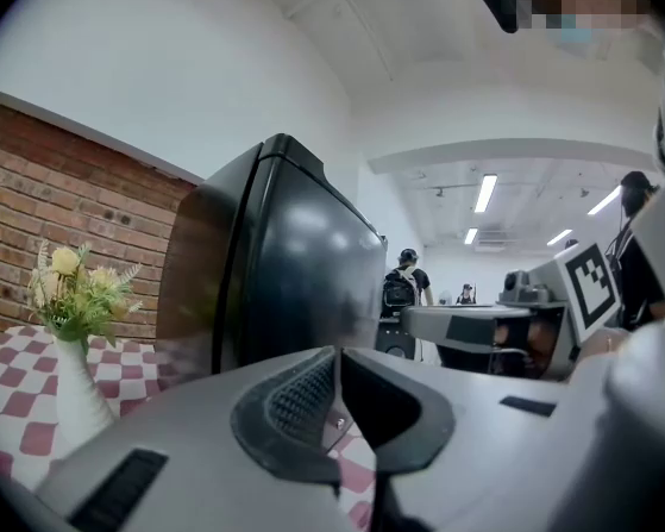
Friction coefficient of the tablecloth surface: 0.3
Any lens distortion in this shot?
Yes, strong wide-angle fisheye distortion.
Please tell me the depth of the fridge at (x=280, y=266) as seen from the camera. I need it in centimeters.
16.6
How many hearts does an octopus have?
Three.
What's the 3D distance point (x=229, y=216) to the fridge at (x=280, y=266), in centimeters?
8.1
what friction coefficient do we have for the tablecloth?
The tablecloth's friction coefficient is 0.3.
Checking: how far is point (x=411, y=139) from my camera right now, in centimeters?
115.0
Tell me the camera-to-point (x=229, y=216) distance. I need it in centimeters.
17.3
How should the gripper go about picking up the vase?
Grip the body gently, keep it upright.
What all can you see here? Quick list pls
A vase of flowers, a checkered tablecloth, a dark fridge-like appliance, a brick wall, gripper jaws, a black-and-white marker and some people.
